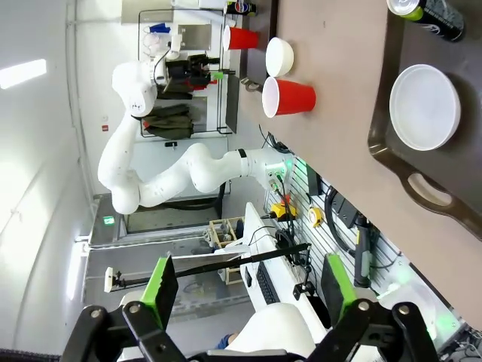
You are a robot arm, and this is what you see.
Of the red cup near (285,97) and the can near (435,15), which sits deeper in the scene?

red cup

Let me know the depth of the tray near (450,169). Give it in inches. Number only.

12.0

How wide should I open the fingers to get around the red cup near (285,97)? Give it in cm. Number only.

7.5

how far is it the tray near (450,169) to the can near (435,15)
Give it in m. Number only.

0.207

